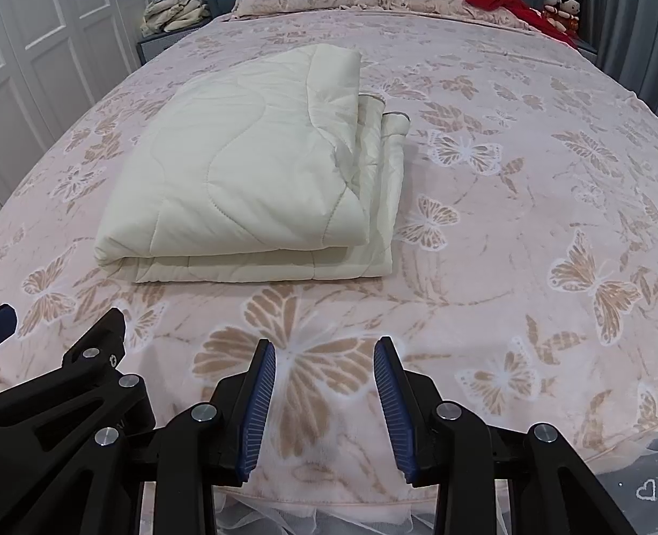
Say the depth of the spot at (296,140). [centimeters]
23.2 cm
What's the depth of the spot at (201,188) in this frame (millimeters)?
221 mm
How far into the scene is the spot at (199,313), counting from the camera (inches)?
10.8 in
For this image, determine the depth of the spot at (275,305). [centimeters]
27.8 cm
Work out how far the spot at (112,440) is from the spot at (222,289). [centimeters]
23.5 cm
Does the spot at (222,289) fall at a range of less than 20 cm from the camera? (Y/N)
N
